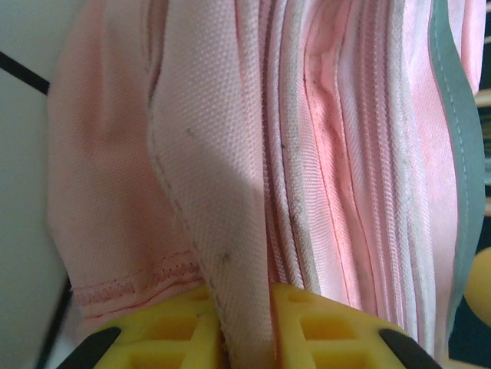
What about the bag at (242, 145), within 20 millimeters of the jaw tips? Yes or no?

no

